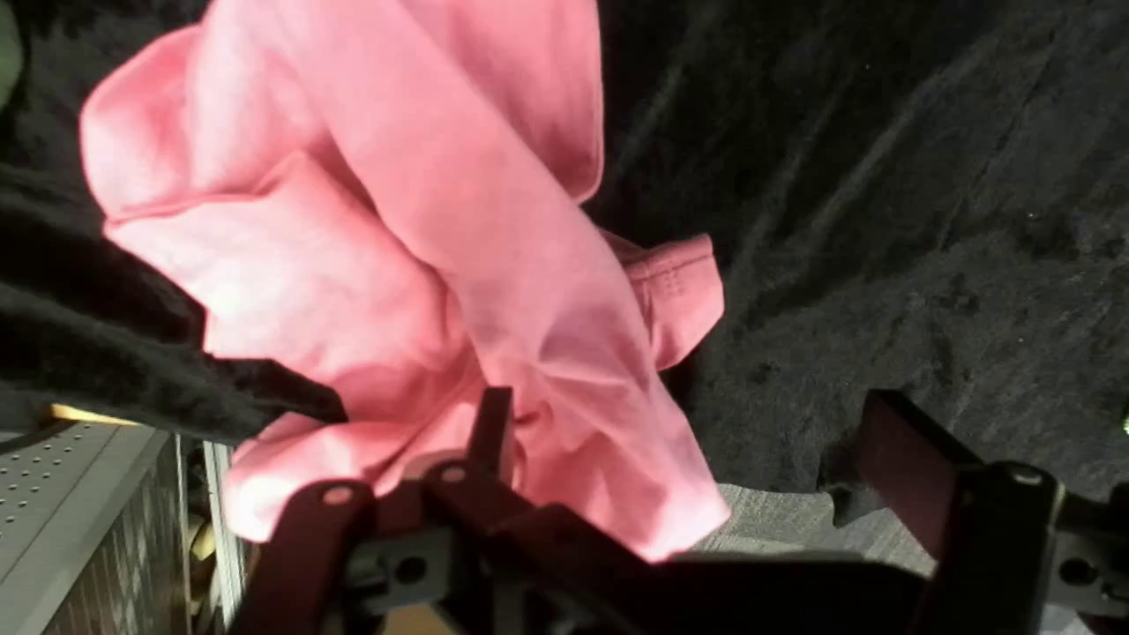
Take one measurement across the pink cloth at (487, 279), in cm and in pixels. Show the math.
Physical size ≈ 15.5 cm
Edge pixels: (172, 279), (718, 279)
Size in pixels = 718 − 172 = 546 px
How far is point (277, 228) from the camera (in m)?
0.16
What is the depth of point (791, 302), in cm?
22.3
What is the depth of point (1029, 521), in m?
0.10
